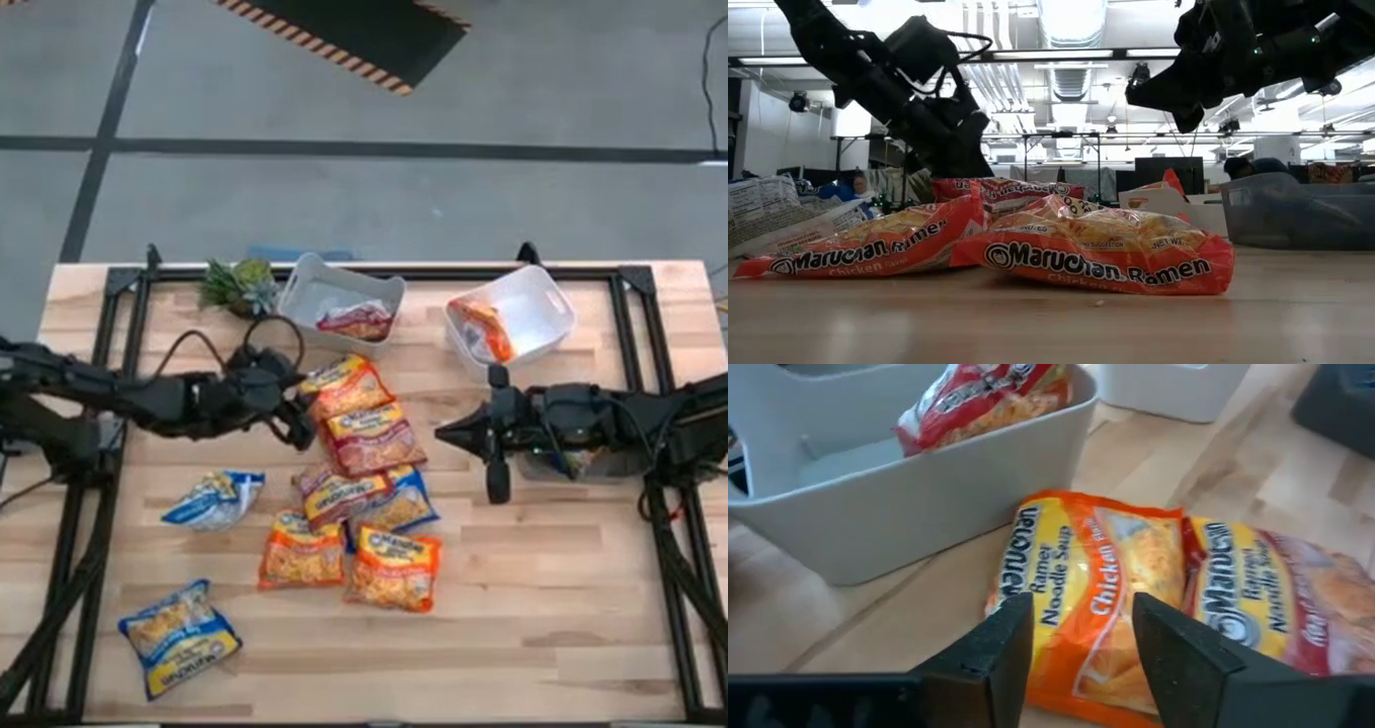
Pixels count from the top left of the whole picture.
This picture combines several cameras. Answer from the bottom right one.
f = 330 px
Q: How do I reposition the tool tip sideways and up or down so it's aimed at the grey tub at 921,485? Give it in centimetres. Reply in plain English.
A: Needs 7.3 cm to the left and 3.1 cm up to point at the grey tub at 921,485.
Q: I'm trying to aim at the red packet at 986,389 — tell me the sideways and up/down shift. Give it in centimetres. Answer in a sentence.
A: Move the gripper 4.6 cm to the left and 7.5 cm up.
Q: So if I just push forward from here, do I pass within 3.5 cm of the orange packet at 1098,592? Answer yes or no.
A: yes
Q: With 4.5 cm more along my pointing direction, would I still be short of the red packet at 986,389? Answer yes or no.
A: yes
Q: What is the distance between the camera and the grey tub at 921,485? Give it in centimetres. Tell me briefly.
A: Roughly 15.5 cm.
